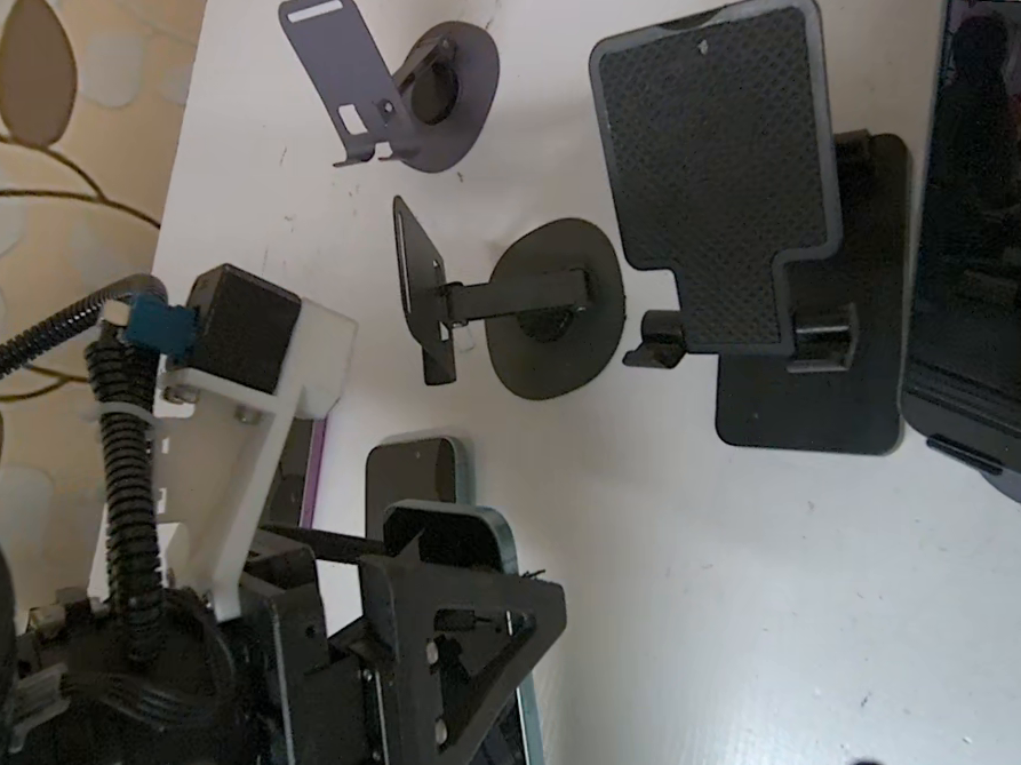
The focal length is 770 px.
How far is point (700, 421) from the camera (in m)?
0.329
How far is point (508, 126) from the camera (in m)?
0.415
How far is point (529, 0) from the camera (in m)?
0.420
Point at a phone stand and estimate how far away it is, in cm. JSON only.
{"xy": [396, 132], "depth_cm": 40.8}
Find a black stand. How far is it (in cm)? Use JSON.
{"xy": [556, 308], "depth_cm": 35.8}
